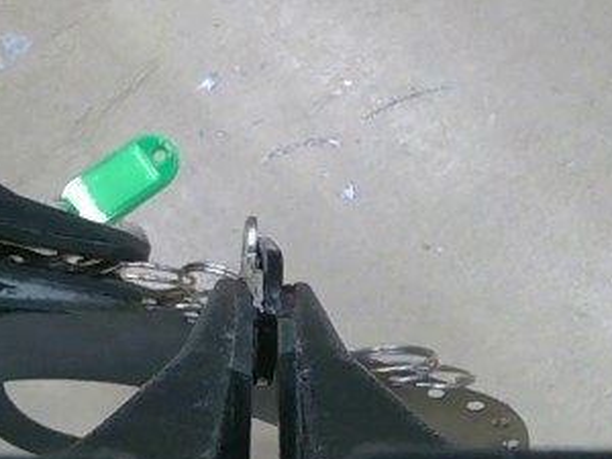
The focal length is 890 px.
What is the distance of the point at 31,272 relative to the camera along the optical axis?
0.536ft

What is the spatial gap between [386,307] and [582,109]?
104 mm

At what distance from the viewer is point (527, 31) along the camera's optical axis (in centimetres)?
33.9

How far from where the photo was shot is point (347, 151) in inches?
13.00

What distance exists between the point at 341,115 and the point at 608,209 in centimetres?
10.2

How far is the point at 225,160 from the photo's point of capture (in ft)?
1.093

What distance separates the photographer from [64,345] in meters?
0.184

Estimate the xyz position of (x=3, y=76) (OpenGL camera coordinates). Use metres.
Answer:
(-0.122, 0.062, -0.351)

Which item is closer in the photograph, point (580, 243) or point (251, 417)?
point (251, 417)

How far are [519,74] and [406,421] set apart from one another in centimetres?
26.7

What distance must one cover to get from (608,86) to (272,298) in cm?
23.7

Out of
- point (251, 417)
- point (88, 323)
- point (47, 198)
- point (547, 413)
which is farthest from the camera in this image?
point (47, 198)

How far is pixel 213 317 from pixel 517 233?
213 mm

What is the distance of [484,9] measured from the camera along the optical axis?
34.3 cm

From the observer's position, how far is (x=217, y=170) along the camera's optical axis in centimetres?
33.2

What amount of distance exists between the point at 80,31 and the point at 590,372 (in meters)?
0.232

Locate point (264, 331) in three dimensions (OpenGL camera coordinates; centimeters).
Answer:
(-0.6, -1.4, -12.2)

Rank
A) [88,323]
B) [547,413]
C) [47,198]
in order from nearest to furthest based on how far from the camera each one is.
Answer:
1. [88,323]
2. [547,413]
3. [47,198]

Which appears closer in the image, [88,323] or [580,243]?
[88,323]

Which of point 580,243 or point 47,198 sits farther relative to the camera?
point 47,198

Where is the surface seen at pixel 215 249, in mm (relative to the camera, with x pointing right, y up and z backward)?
(-33, -7, -323)

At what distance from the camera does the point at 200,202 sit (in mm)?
329

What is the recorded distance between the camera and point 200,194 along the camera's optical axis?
330mm
